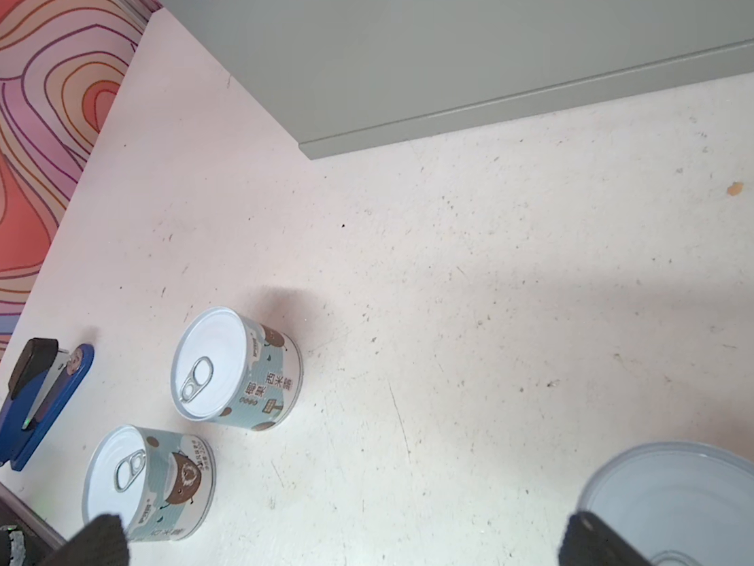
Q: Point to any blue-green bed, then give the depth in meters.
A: I don't see the blue-green bed anywhere in the frame.
